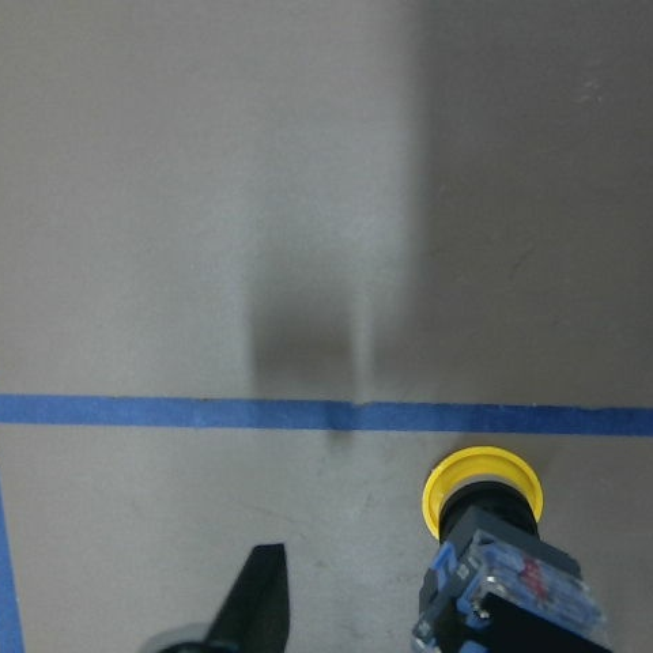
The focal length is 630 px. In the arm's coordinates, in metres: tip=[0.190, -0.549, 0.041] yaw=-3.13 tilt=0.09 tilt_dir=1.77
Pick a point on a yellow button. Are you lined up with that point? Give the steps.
Yellow button: pixel (494, 546)
Where the gripper would land: (470, 555)
Offset right in the image ≈ 0.005 m
Offset up in the image ≈ 0.008 m
Image right, in the arm's axes = (cos(yaw), sin(yaw)) = (cos(-3.13), sin(-3.13)) = (-1.000, -0.012)
Image up, in the arm's axes = (-sin(yaw), cos(yaw)) = (0.012, -1.000)
Move = offset right × image right + offset up × image up = 0.005 × (-1.000, -0.012) + 0.008 × (0.012, -1.000) = (-0.005, -0.008) m
Goal = tip + move = (0.190, -0.549) + (-0.005, -0.008) = (0.185, -0.557) m
Length of the move = √((-0.005)² + (-0.008)²) = 0.009 m
Lined up (within 0.02 m)? 0.009 < 0.02, so yes
